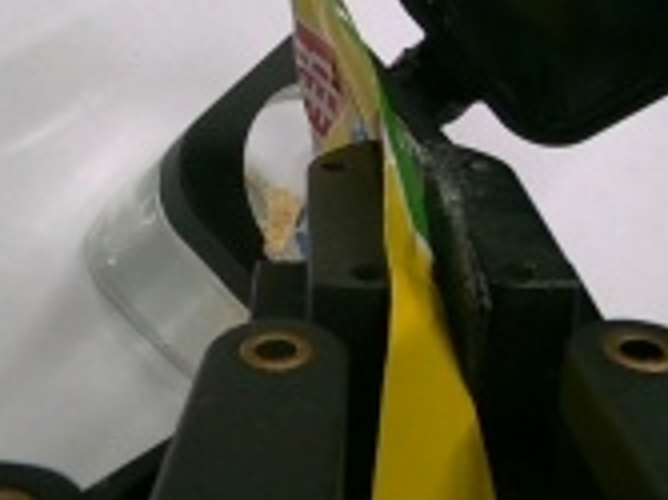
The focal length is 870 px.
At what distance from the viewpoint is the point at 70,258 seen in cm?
26.1

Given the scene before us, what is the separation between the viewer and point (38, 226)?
0.258 meters

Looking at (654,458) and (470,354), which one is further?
(470,354)

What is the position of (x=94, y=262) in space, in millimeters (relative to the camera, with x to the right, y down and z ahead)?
(-73, 3, 262)

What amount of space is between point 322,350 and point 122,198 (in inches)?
8.09

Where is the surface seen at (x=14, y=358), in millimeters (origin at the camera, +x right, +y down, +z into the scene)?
(-91, 30, 245)

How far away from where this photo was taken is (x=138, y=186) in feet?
0.907

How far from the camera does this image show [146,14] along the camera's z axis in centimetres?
29.4

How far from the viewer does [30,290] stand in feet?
0.827

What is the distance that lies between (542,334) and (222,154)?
0.130 meters

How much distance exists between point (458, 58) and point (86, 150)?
0.119 m

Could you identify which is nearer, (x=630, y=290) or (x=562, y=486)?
(x=562, y=486)

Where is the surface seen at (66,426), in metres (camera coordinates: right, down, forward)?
(-0.076, 0.050, 0.249)

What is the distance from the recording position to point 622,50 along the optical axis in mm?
211

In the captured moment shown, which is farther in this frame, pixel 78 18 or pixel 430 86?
pixel 78 18

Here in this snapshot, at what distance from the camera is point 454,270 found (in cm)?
9.4

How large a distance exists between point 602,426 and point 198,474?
3.2 centimetres

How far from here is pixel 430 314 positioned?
93 mm

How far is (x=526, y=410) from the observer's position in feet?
0.288

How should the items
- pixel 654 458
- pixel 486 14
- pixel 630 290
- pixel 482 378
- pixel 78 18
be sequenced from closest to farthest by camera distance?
pixel 654 458
pixel 482 378
pixel 486 14
pixel 78 18
pixel 630 290

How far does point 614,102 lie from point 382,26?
0.149 meters

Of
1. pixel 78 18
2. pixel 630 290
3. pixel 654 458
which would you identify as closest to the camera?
pixel 654 458
